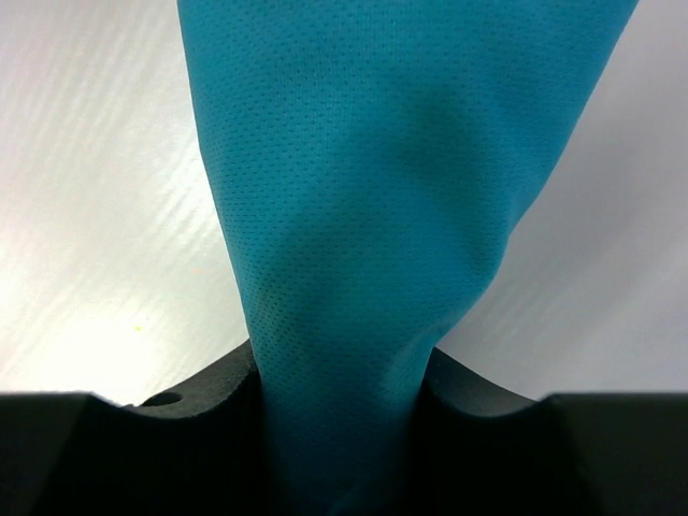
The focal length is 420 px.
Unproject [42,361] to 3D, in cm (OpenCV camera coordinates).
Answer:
(-12.6, 4.3, 17.5)

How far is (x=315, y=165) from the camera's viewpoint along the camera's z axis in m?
0.071

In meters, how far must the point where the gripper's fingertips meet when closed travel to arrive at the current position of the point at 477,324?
0.050

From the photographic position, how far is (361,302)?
0.244 ft

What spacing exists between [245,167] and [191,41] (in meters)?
0.025

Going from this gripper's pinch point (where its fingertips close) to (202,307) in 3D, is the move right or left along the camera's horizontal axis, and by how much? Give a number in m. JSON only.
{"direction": "left", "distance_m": 0.051}

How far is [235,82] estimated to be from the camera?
71mm

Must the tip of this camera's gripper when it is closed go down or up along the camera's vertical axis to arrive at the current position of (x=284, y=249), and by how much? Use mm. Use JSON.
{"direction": "up", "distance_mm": 22}

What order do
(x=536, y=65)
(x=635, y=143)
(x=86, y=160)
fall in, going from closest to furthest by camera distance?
(x=536, y=65) < (x=635, y=143) < (x=86, y=160)

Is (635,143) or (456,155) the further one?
(635,143)

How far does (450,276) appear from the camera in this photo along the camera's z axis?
78 mm

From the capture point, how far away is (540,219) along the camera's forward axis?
13.7cm

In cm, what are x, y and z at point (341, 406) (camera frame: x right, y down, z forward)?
(0.0, 2.8, 7.9)

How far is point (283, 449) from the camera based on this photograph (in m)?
0.085

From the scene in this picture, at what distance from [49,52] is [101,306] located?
9.2 cm

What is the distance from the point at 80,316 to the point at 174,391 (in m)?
0.113

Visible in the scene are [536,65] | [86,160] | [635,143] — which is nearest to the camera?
[536,65]

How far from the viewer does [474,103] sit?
2.80 inches

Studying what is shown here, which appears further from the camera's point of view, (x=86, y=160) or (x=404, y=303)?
(x=86, y=160)

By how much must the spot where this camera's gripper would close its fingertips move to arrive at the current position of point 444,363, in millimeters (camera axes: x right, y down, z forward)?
(25, 3, -55)

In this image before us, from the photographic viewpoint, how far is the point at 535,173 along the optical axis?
0.267ft

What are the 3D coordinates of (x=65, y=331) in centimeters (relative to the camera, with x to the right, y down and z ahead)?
(-11.3, 3.0, 17.0)

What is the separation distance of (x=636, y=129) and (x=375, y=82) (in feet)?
0.336

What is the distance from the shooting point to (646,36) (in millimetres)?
119

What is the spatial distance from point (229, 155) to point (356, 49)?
0.028m

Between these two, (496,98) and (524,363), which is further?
(524,363)
